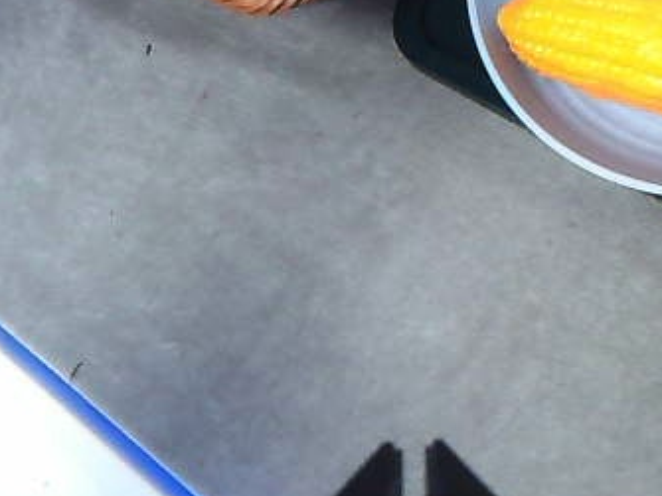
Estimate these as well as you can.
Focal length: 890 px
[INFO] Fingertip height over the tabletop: 21 centimetres
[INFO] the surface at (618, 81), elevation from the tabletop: 3 centimetres
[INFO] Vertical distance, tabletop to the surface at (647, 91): 3 centimetres
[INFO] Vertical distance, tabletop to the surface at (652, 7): 5 centimetres
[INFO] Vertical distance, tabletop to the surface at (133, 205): 0 centimetres
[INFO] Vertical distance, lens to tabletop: 33 centimetres
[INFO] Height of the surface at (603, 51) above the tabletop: 4 centimetres
